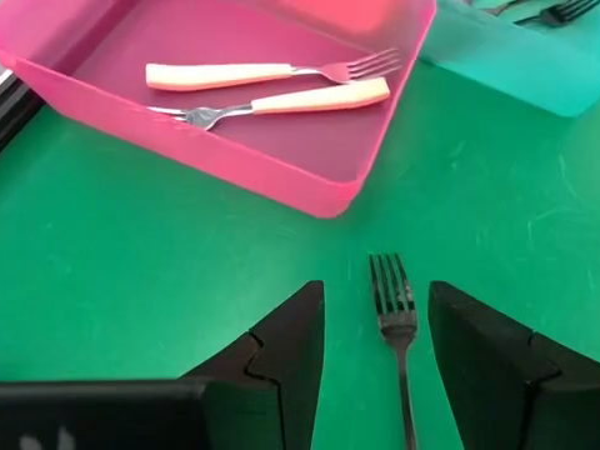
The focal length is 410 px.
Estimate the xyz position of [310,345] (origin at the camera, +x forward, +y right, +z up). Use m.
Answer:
(0.081, 0.002, -0.024)

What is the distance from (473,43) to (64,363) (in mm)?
364

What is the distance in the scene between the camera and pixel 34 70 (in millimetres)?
261

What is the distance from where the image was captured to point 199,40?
0.351 meters

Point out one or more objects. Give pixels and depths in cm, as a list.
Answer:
- dark black metal fork [393, 318]: 25.6 cm

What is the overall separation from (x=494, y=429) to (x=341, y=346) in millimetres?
194

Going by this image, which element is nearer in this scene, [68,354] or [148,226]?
[68,354]

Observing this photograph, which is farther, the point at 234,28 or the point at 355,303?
the point at 234,28

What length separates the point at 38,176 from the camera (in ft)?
0.985

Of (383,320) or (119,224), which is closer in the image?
(383,320)

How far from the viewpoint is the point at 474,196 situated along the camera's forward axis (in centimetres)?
30.3

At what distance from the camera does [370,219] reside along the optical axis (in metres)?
0.294

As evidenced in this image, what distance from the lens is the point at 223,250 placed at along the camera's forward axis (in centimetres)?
28.2

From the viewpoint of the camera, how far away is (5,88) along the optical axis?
0.309m

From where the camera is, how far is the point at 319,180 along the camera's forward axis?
0.744 ft

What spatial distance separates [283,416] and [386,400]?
0.207m

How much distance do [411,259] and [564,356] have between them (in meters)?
0.224

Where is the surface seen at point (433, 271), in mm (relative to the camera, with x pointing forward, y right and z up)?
(278, 94, -33)
